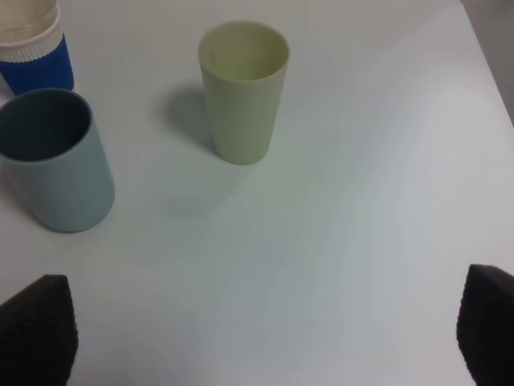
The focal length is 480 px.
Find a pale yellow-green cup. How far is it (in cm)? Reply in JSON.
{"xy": [242, 92], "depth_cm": 35.9}
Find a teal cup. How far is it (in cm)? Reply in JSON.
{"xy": [56, 161], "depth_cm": 31.8}
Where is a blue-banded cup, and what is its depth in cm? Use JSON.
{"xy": [32, 48], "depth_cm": 41.3}
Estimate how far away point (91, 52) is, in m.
0.53
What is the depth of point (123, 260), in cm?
38.1
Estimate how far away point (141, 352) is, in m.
0.34
